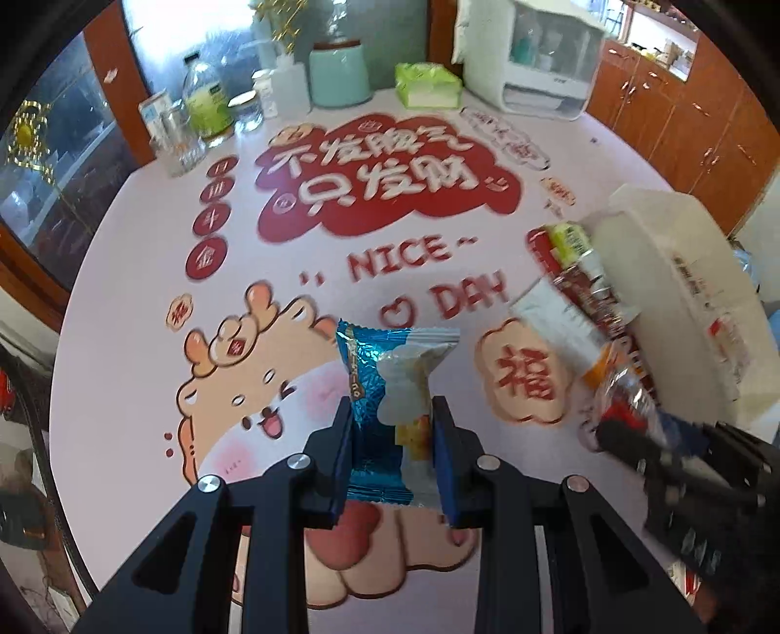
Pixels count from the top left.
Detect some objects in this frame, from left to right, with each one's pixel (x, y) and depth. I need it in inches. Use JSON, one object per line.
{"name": "small glass jar", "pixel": [245, 109], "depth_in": 15.2}
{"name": "green tissue pack", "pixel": [419, 85], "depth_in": 15.1}

